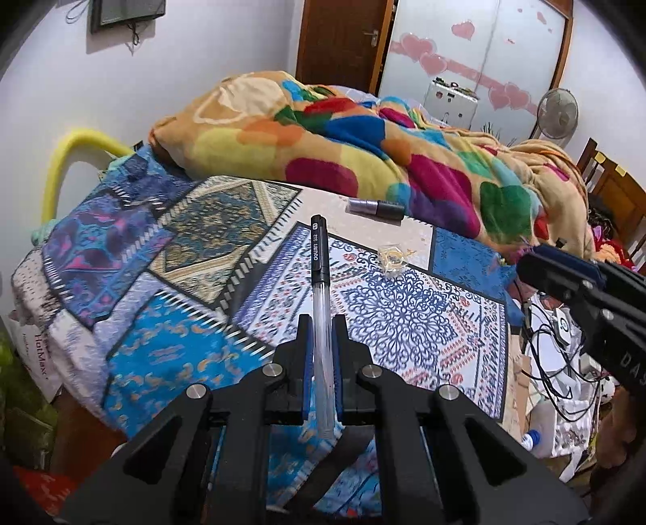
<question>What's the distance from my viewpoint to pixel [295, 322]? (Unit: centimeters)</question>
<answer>Around 25 centimeters.</answer>
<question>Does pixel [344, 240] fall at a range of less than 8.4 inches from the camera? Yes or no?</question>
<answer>No.</answer>
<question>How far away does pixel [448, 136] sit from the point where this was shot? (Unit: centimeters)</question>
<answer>That's 49 centimeters.</answer>
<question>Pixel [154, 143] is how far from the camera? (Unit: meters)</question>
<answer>It's roughly 0.48 meters from the lens.</answer>
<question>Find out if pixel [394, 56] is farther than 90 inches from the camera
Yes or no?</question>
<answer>No.</answer>
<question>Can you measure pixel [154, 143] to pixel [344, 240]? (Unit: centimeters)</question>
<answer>About 57 centimeters, straight-line.</answer>
